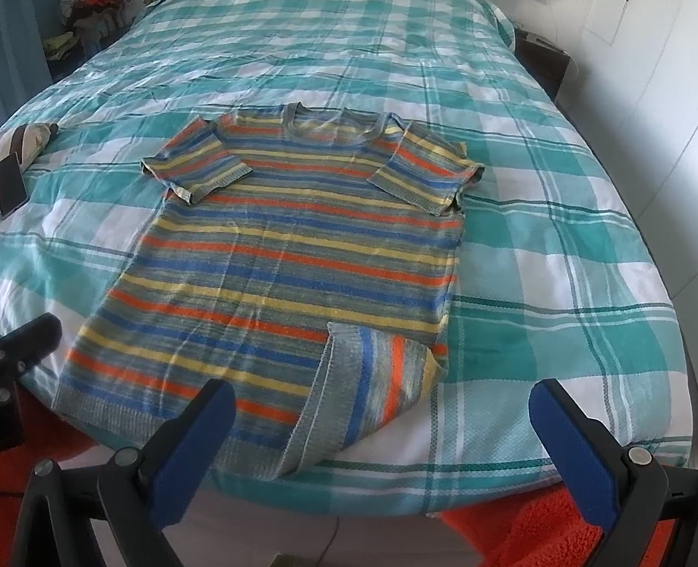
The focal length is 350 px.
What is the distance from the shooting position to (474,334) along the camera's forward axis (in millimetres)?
306

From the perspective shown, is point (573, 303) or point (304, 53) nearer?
point (573, 303)

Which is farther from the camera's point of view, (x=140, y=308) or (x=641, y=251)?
(x=641, y=251)

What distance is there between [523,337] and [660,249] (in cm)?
118.2

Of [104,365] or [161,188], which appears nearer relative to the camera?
[104,365]

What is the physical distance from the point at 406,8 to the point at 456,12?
222 millimetres

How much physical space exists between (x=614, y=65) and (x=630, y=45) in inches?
6.19

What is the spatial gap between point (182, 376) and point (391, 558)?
1.903ft

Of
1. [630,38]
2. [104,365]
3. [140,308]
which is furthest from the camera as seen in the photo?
[630,38]

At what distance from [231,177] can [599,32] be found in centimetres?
201.8

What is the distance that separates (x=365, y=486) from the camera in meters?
0.238

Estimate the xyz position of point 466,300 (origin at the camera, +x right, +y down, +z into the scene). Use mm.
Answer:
(116, 18, 329)

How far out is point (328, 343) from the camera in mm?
295

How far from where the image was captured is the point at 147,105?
579 mm

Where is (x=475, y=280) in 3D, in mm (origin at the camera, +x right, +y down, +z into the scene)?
(131, -3, 344)

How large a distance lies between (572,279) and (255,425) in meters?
0.367

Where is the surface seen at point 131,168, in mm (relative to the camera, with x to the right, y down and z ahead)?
(-346, -176, 445)

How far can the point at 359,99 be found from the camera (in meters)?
0.563

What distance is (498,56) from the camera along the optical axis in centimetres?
84.7

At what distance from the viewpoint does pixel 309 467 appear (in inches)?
9.49

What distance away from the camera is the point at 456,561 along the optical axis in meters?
0.518

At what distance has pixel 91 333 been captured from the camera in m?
0.275

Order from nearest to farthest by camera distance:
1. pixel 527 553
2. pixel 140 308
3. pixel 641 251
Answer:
pixel 527 553
pixel 140 308
pixel 641 251
